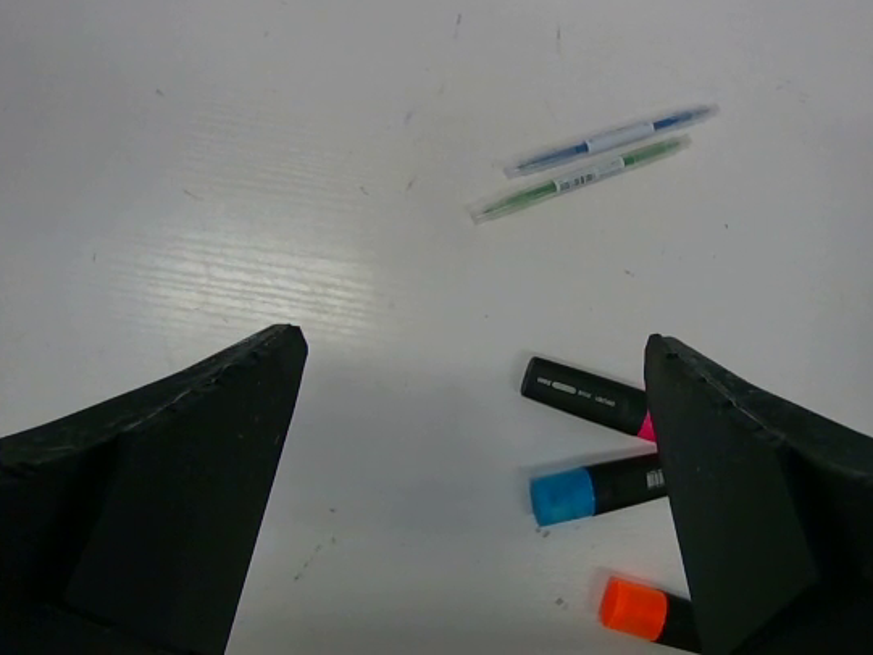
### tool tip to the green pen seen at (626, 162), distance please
27.9 cm.

